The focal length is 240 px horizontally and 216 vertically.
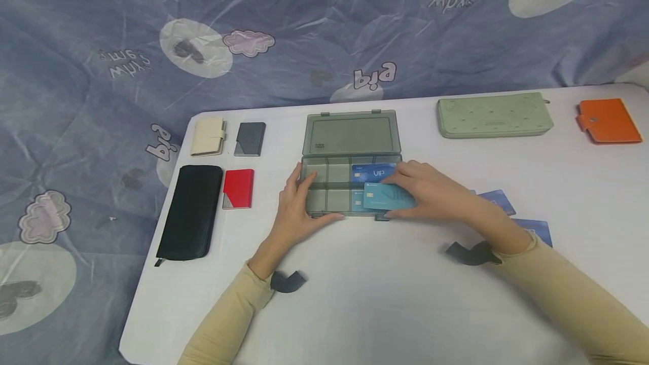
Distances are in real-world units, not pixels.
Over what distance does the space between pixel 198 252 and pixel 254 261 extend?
0.139 m

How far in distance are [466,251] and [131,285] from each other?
2.039ft

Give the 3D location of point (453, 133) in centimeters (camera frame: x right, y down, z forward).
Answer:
(26.9, -10.9, 47.8)

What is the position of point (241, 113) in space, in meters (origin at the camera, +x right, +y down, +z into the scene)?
(-0.200, -0.202, 0.626)

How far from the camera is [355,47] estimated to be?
0.465 metres

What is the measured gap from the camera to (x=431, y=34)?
0.462 meters

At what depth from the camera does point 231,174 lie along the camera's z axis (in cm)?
53.1

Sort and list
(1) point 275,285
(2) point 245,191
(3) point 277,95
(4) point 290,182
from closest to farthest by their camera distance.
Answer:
(1) point 275,285 < (4) point 290,182 < (2) point 245,191 < (3) point 277,95

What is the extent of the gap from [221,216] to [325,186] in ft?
0.759

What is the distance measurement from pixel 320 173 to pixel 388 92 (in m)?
0.301

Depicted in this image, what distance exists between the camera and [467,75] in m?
0.560

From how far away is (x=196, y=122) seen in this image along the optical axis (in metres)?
0.623

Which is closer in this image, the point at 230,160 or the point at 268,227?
the point at 268,227

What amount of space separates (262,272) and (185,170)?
33.5 centimetres

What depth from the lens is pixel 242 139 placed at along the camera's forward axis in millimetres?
571

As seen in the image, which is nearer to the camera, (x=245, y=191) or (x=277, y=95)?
(x=245, y=191)

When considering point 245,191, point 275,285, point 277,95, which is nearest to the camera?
point 275,285

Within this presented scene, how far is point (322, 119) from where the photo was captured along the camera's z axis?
55.8 cm

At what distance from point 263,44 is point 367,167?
13.07 inches

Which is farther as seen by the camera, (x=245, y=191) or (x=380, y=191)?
(x=245, y=191)

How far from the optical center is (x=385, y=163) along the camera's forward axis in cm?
49.5

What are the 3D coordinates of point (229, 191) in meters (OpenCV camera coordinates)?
(-0.189, 0.020, 0.516)

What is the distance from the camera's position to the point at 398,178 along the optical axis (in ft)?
1.278
